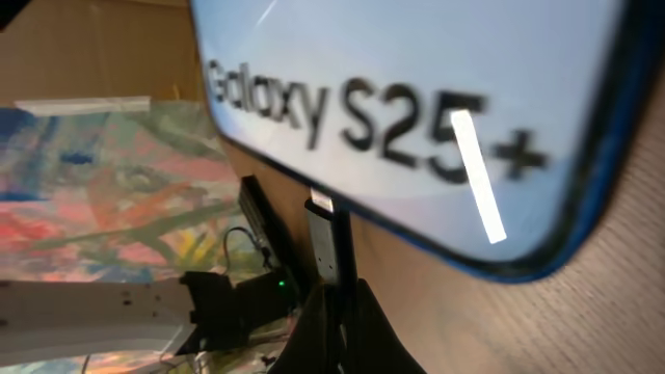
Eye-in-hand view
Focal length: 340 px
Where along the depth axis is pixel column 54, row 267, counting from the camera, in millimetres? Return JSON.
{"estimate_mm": 956}
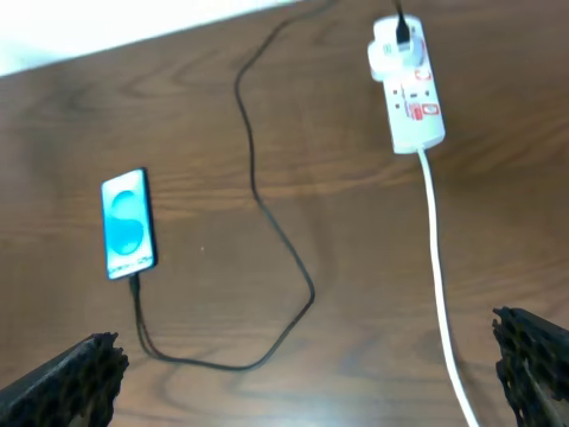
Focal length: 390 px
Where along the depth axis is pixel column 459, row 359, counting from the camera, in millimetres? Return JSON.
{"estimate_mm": 410}
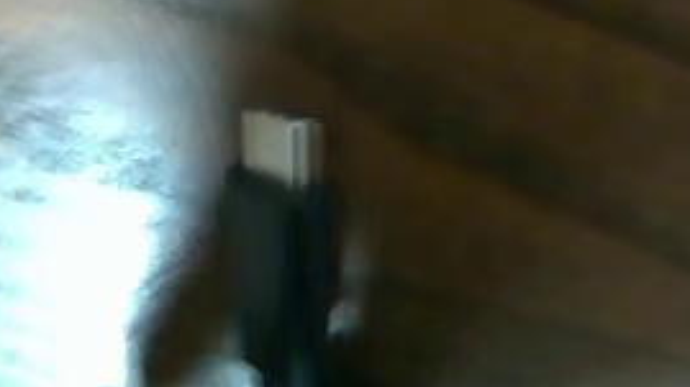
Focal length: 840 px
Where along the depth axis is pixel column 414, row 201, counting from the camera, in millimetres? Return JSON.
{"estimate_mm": 88}
